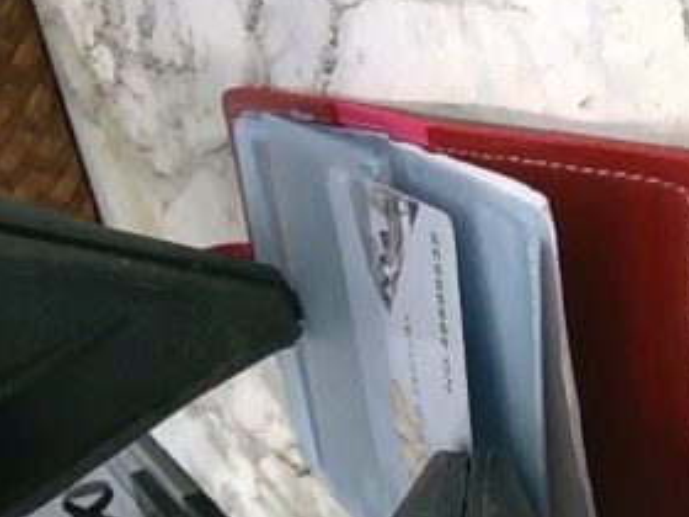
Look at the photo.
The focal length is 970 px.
### Relative to point (503, 254), how far back does point (348, 139) sit?
[A] 45 mm
[B] 81 mm
A

### what is distance of point (414, 13) to the camera
[A] 557 mm
[B] 161 mm
[C] 87 mm
[D] 300 mm
B

### Which is closer to the camera if you compare point (180, 141) and point (316, 72)?
[A] point (316, 72)
[B] point (180, 141)
A

### Depth of point (508, 252) from the viewer?
[A] 21 mm
[B] 72 mm
[C] 39 mm
[D] 134 mm
D

### Could you estimate how far point (542, 412) is from the camera?
[A] 200 mm
[B] 61 mm
[C] 90 mm
[D] 134 mm
D

### What's the length of the vector from point (503, 254) to point (542, 412)?
[A] 3 mm
[B] 6 mm
[C] 23 mm
[D] 11 mm
C

### Quick check: how far is point (508, 252) from point (414, 13)?
[A] 11 mm
[B] 48 mm
[C] 18 mm
[D] 30 mm
B

